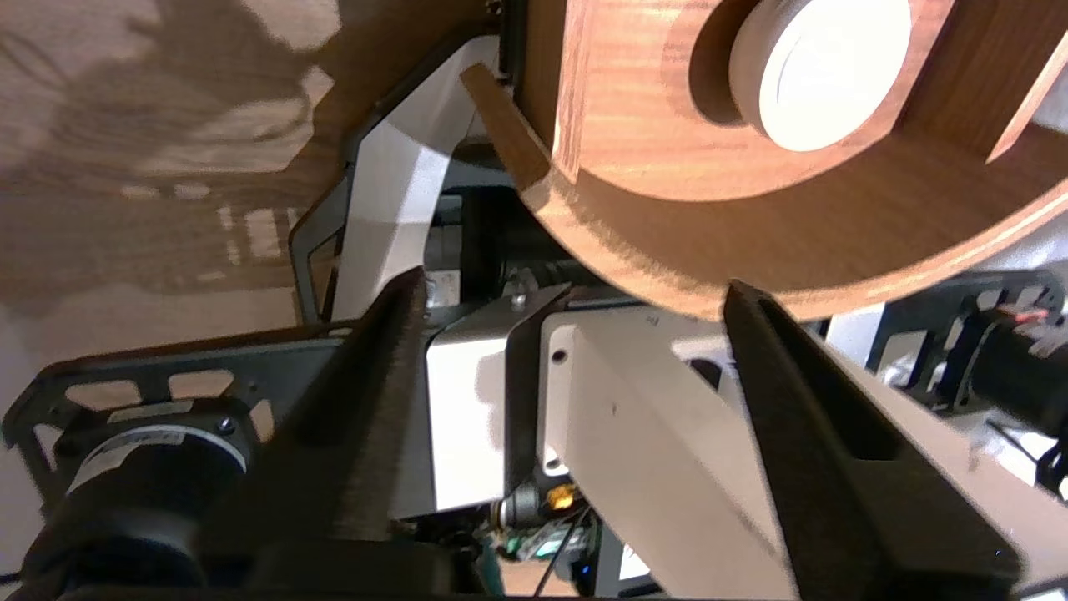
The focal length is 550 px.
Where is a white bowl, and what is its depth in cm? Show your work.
Position in the image: (821, 48)
Edge pixels: (729, 75), (897, 75)
Size in the image = 897 - 729 = 168 px
True size ≈ 8.1 cm
Distance = focal length · true size / size in the image = 550 · 8.1 / 168 = 26.5 cm
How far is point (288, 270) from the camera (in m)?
0.873
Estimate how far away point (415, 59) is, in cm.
73.7
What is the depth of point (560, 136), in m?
0.240
